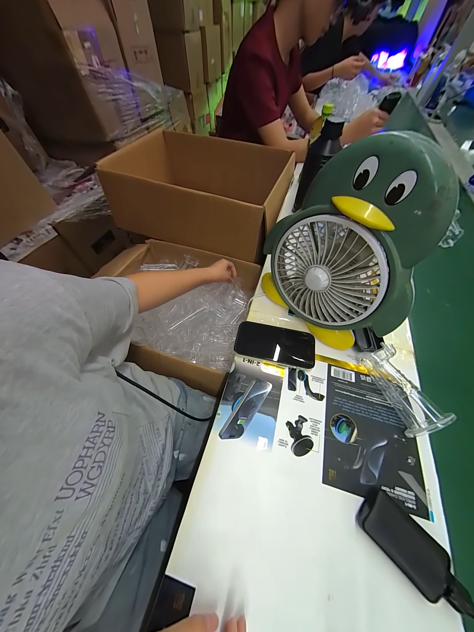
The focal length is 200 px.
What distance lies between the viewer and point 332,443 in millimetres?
314

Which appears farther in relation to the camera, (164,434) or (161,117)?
(161,117)

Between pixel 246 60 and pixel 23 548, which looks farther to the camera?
pixel 246 60

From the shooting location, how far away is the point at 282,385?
0.36 meters

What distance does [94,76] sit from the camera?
1.05 meters

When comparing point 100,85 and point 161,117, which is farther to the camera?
point 161,117

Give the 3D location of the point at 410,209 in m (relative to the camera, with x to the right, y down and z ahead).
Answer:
(0.187, -0.115, 0.216)

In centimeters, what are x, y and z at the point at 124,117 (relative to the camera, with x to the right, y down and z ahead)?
(-72.0, -127.3, 128.5)

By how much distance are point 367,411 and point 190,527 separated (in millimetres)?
314

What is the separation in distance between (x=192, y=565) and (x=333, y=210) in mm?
486

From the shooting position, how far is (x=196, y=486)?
0.28 m

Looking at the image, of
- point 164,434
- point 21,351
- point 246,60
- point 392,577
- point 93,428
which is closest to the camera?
point 21,351

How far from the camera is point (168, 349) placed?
1.974 ft

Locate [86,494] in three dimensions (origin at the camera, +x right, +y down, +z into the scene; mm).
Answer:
(-155, 184, 205)

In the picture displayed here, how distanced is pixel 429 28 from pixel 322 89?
43.97 inches

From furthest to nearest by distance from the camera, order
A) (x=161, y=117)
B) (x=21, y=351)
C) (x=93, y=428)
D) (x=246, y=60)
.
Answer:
1. (x=161, y=117)
2. (x=246, y=60)
3. (x=93, y=428)
4. (x=21, y=351)

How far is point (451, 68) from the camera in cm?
105.0

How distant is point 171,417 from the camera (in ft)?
1.38

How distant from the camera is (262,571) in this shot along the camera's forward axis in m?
0.25

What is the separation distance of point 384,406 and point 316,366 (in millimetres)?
125

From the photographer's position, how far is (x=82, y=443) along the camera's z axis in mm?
204

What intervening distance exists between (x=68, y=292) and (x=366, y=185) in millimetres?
360
